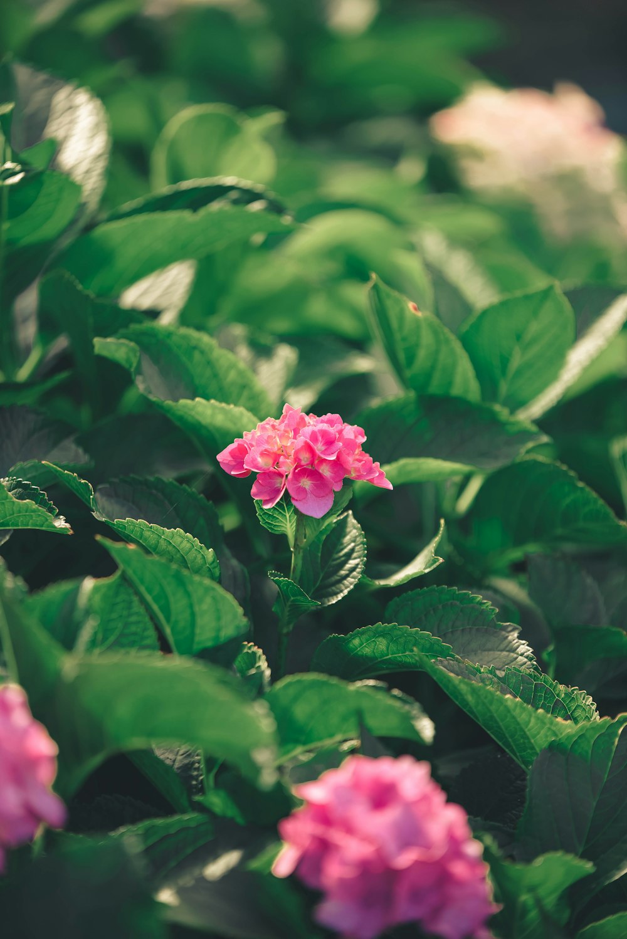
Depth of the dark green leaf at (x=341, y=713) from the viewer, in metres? Estimated at 0.580 meters.
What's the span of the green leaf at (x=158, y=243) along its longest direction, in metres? Probably 0.145 meters.
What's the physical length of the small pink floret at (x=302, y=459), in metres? Roughly 0.082 meters at its longest.
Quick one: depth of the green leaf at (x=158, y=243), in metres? It's roughly 0.796 meters from the lens.
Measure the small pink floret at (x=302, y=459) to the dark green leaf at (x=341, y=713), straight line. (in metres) Estimated: 0.126 meters.
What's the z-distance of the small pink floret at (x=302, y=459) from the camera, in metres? It's 0.617 meters away.
